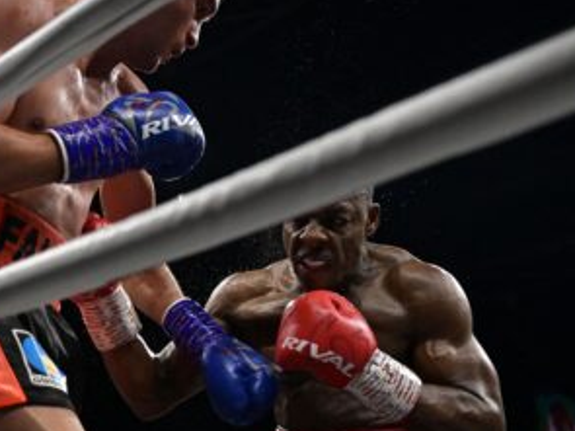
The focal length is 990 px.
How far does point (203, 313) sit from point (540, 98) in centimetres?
115

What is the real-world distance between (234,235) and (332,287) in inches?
59.6

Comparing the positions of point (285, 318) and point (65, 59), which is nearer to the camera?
point (65, 59)

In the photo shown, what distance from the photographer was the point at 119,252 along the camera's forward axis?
2.16ft

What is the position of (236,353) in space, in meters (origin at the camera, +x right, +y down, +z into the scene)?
(-0.07, 0.20, 1.42)

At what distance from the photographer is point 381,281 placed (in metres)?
2.12

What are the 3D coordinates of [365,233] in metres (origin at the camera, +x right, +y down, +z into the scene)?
(0.17, 0.04, 2.20)

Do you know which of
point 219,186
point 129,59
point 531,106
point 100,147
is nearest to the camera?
point 531,106

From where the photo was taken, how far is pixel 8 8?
1.31 metres

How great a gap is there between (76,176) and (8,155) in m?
0.09

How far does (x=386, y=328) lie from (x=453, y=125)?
155 cm

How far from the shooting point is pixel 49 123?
136cm

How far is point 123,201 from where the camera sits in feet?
5.70

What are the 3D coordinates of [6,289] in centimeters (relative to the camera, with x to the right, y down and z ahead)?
(-21, 6, 72)

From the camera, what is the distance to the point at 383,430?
1911mm

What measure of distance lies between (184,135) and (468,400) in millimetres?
899

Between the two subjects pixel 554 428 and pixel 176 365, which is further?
pixel 554 428

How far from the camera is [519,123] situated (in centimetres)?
51

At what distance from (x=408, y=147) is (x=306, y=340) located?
1156 millimetres

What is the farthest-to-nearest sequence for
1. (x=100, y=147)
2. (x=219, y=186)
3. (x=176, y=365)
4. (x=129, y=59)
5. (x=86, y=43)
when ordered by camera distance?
(x=176, y=365) > (x=129, y=59) > (x=100, y=147) > (x=86, y=43) > (x=219, y=186)

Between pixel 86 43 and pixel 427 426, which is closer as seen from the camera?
pixel 86 43

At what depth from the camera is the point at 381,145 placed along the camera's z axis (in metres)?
0.54

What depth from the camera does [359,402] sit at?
1.92 meters
